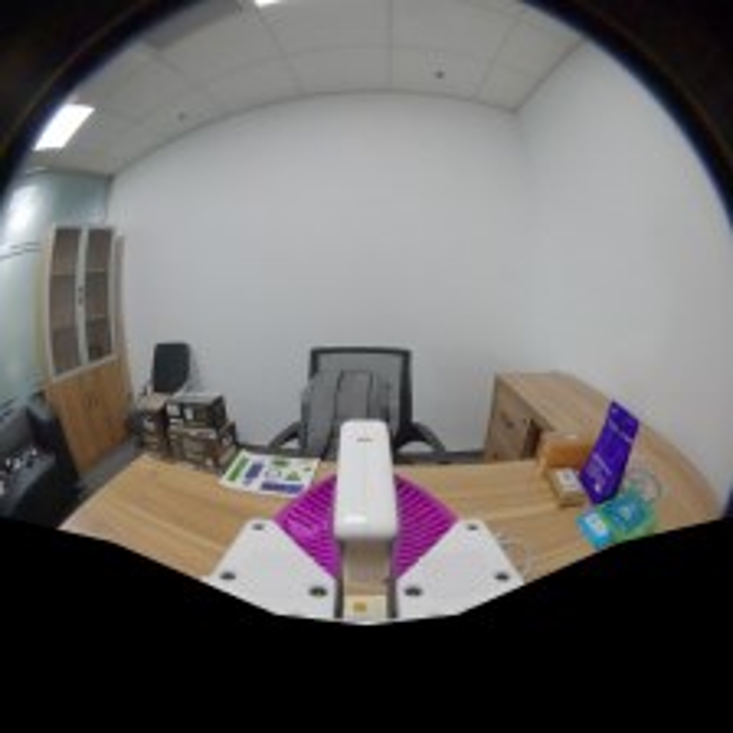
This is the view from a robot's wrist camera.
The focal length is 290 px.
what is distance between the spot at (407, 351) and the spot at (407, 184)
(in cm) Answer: The distance is about 103 cm.
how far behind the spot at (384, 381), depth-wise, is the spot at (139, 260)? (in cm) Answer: It's 43 cm deeper.
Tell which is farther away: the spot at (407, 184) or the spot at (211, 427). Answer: My answer is the spot at (407, 184).
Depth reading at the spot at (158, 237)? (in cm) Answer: Around 151 cm.
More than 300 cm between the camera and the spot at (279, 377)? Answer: no
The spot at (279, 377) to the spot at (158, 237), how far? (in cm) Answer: I get 144 cm.
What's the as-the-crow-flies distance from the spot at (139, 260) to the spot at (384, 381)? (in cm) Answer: About 208 cm, straight-line.
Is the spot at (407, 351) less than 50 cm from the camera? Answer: no
